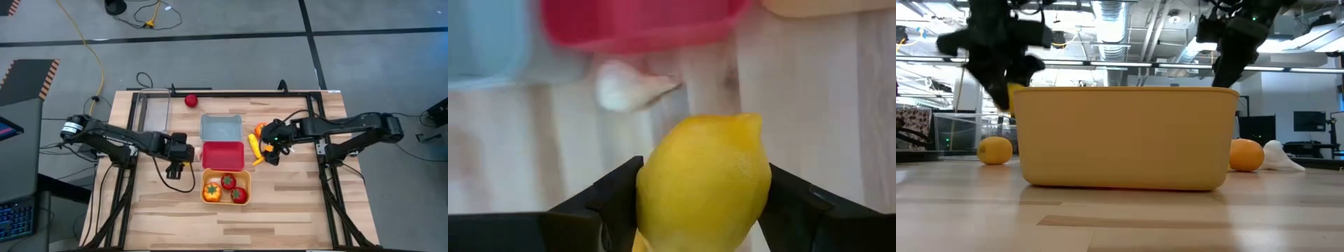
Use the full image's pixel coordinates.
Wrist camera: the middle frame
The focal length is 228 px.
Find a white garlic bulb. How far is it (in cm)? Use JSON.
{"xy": [631, 85], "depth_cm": 16.6}
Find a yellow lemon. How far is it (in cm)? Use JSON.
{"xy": [703, 178], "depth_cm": 7.2}
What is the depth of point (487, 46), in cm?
21.9
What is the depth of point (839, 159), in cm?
17.8
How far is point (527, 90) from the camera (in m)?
0.219
